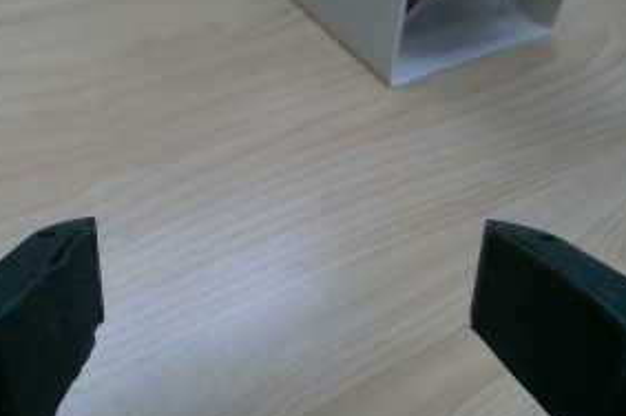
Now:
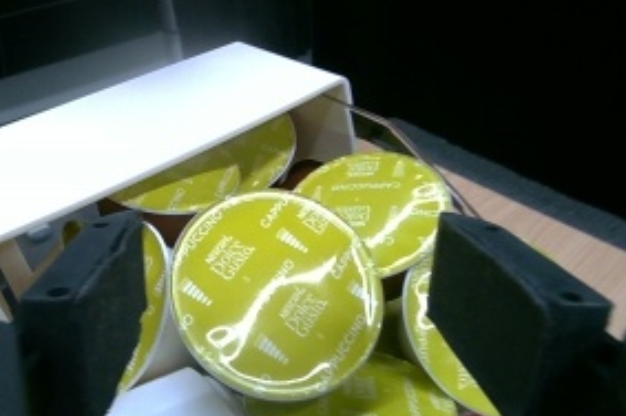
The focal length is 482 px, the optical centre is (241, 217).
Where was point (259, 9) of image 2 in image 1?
out of view
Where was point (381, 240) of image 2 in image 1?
out of view
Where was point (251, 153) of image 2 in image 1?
out of view
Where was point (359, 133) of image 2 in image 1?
out of view
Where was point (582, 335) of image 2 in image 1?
on the gripper
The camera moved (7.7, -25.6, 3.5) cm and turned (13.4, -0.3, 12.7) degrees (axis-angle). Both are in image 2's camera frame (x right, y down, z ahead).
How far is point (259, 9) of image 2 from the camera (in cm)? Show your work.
Match in image 1: out of view, so can't triangulate
Depth ≈ 190.1 cm
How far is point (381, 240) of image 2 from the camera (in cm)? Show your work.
Match in image 1: out of view, so can't triangulate
Depth ≈ 14.1 cm
